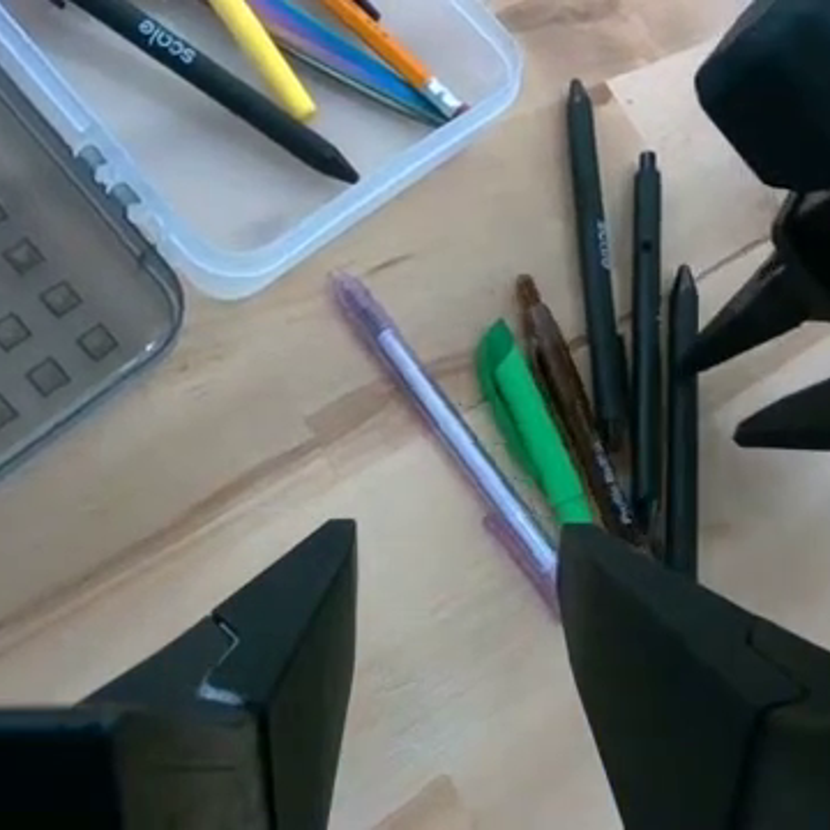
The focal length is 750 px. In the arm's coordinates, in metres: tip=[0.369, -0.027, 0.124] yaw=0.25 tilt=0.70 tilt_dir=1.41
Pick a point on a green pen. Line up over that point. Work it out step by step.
Green pen: at (510, 390)
Where the gripper would land: (297, 597)
Gap right in the picture ≈ 0.064 m
Gap up in the picture ≈ 0.066 m
Picture right, in the arm's axes = (cos(yaw), sin(yaw)) = (cos(0.25), sin(0.25)) = (0.969, 0.247)
Picture up, in the arm's axes = (-sin(yaw), cos(yaw)) = (-0.247, 0.969)
Move = gap right · picture right + gap up · picture up = 0.064 · (0.969, 0.247) + 0.066 · (-0.247, 0.969) = (0.046, 0.080) m
New position = tip + move = (0.369, -0.027) + (0.046, 0.080) = (0.415, 0.053) m
Distance to move = √(0.046² + 0.080²) = 0.092 m
Already lined up (within 0.02 m)? 0.092 ≥ 0.02, so no
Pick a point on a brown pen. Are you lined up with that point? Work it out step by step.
Brown pen: at (556, 370)
Where the gripper would land: (297, 597)
Gap right in the picture ≈ 0.082 m
Gap up in the picture ≈ 0.076 m
Picture right, in the arm's axes = (cos(yaw), sin(yaw)) = (cos(0.25), sin(0.25)) = (0.969, 0.247)
Picture up, in the arm's axes = (-sin(yaw), cos(yaw)) = (-0.247, 0.969)
Move = gap right · picture right + gap up · picture up = 0.082 · (0.969, 0.247) + 0.076 · (-0.247, 0.969) = (0.061, 0.094) m
New position = tip + move = (0.369, -0.027) + (0.061, 0.094) = (0.430, 0.067) m
Distance to move = √(0.061² + 0.094²) = 0.112 m
Lined up (within 0.02 m)? 0.112 ≥ 0.02, so no
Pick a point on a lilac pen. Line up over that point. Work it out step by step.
Lilac pen: at (510, 522)
Where the gripper would land: (297, 597)
Gap right in the picture ≈ 0.065 m
Gap up in the picture ≈ 0.025 m
Picture right, in the arm's axes = (cos(yaw), sin(yaw)) = (cos(0.25), sin(0.25)) = (0.969, 0.247)
Picture up, in the arm's axes = (-sin(yaw), cos(yaw)) = (-0.247, 0.969)
Move = gap right · picture right + gap up · picture up = 0.065 · (0.969, 0.247) + 0.025 · (-0.247, 0.969) = (0.057, 0.040) m
New position = tip + move = (0.369, -0.027) + (0.057, 0.040) = (0.426, 0.013) m
Distance to move = √(0.057² + 0.040²) = 0.070 m
Already lined up (within 0.02 m)? 0.070 ≥ 0.02, so no
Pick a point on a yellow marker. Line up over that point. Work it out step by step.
Yellow marker: at (300, 111)
Where the gripper would land: (297, 597)
Gap right in the picture ≈ -0.007 m
Gap up in the picture ≈ 0.157 m
Picture right, in the arm's axes = (cos(yaw), sin(yaw)) = (cos(0.25), sin(0.25)) = (0.969, 0.247)
Picture up, in the arm's axes = (-sin(yaw), cos(yaw)) = (-0.247, 0.969)
Move = gap right · picture right + gap up · picture up = -0.007 · (0.969, 0.247) + 0.157 · (-0.247, 0.969) = (-0.046, 0.150) m
New position = tip + move = (0.369, -0.027) + (-0.046, 0.150) = (0.323, 0.123) m
Distance to move = √((-0.046)² + 0.150²) = 0.157 m
Already lined up (within 0.02 m)? 0.157 ≥ 0.02, so no
